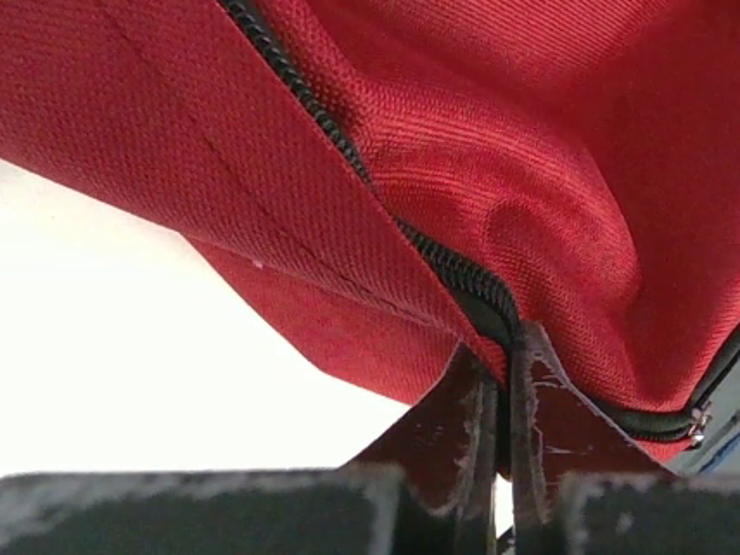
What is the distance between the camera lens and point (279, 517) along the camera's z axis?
0.115 ft

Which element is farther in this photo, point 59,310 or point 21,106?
point 59,310

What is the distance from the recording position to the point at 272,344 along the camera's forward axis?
9.47 inches

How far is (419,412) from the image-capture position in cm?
9.8

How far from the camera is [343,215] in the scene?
121 millimetres

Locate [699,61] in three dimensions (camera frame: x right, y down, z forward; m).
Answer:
(0.109, -0.072, 0.229)

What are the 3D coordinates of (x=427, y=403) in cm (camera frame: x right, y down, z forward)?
(0.8, 1.7, 10.1)

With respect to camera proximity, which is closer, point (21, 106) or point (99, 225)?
point (21, 106)

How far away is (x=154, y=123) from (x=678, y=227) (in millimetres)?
143

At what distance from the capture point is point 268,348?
240mm

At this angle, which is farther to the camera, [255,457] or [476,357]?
[255,457]

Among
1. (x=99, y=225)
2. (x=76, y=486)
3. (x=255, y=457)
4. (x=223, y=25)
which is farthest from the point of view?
(x=255, y=457)

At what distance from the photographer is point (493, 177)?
0.157m

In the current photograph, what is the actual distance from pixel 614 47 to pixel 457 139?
3.70 inches

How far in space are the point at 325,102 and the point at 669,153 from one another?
13.2 cm

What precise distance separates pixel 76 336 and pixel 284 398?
64 millimetres

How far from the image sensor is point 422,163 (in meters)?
0.149

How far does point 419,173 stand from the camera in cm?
14.9

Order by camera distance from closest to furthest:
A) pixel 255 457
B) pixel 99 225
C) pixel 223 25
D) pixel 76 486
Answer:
pixel 76 486, pixel 223 25, pixel 99 225, pixel 255 457

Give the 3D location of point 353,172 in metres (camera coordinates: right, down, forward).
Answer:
(-0.002, -0.017, 0.119)

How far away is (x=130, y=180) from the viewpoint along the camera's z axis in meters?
0.129

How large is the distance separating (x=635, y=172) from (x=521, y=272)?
0.077m

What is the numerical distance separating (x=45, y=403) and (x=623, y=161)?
171mm
